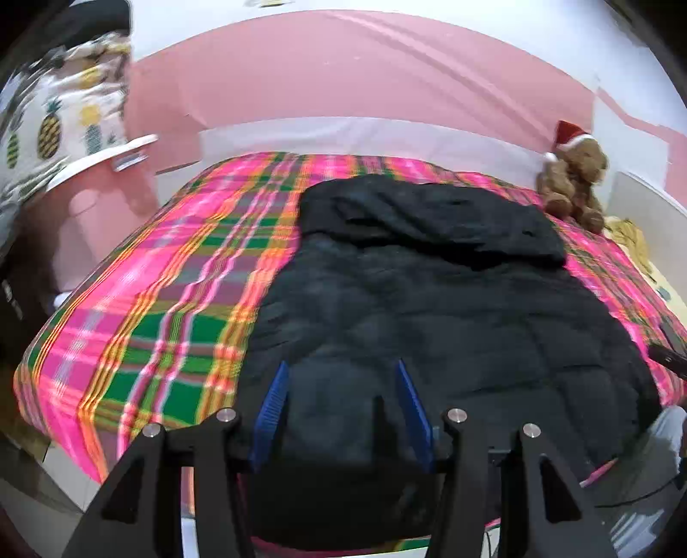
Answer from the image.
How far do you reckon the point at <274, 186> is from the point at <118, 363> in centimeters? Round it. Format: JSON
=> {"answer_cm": 52}
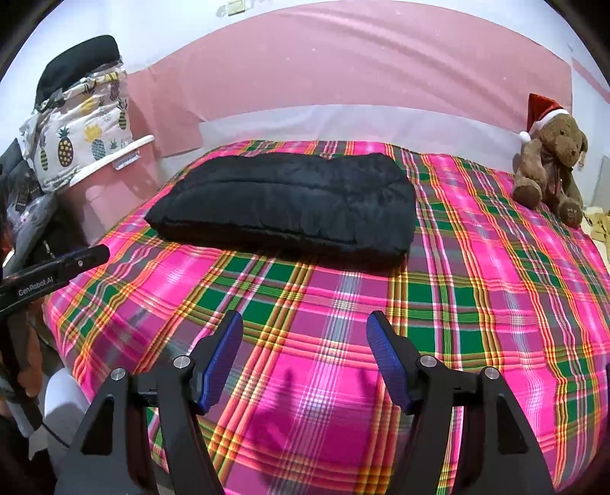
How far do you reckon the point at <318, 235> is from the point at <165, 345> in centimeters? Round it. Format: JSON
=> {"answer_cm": 24}
